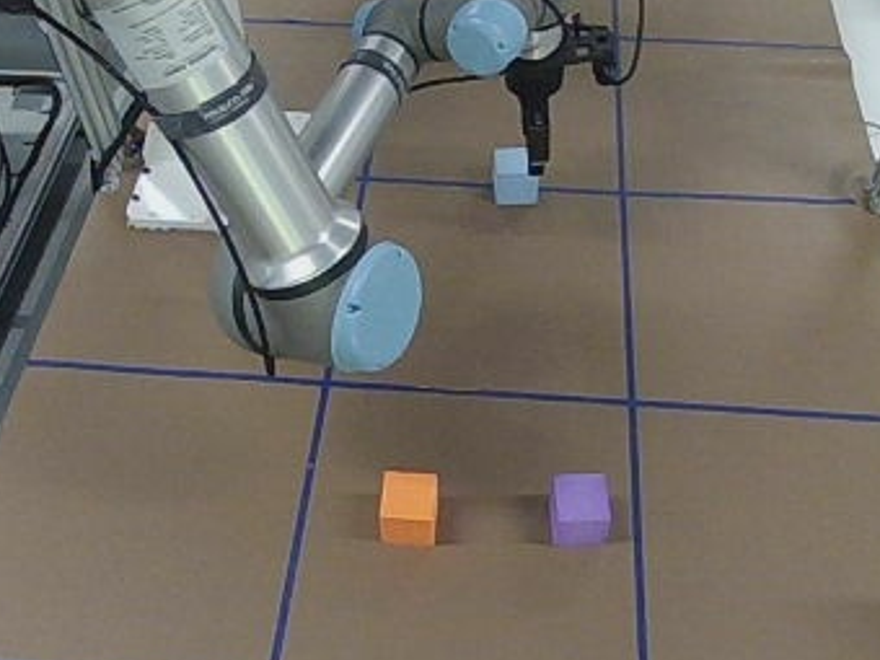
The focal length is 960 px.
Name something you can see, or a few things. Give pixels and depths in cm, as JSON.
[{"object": "purple foam block", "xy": [581, 500], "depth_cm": 108.2}, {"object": "orange foam block", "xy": [410, 500], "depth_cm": 107.7}]
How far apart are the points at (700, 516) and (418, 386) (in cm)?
39.1
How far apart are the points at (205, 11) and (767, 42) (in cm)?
130.8
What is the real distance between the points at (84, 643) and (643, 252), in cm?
90.6
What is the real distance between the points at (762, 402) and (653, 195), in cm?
40.1
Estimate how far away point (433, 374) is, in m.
1.261
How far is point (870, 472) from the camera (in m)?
1.176
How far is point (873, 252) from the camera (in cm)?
138.7
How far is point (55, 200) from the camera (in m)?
2.596
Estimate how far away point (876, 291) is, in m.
1.346
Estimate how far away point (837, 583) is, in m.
1.089
